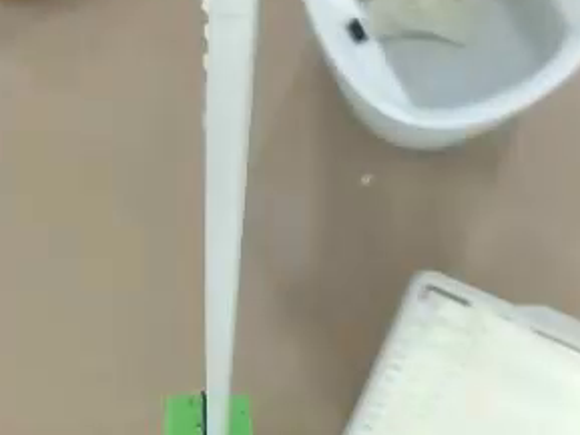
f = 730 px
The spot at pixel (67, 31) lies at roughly 19 inches from the camera.
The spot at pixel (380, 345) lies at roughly 18 inches from the camera.
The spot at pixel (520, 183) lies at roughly 18 inches from the camera.
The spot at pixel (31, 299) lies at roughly 19 inches from the camera.
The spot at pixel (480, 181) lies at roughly 18 inches from the camera.
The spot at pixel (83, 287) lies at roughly 19 inches from the camera.
